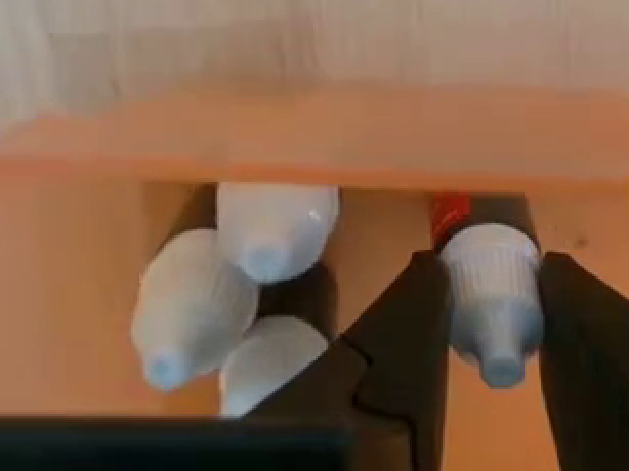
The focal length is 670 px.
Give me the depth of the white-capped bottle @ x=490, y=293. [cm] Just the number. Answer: 9.2
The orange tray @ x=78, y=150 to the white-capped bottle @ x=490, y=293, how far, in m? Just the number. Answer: 0.079
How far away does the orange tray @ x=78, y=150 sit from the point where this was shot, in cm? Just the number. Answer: 12.8
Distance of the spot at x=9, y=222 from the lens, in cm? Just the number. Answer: 13.3
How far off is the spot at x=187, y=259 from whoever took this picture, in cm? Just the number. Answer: 9.8
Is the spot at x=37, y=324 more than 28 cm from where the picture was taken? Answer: nope
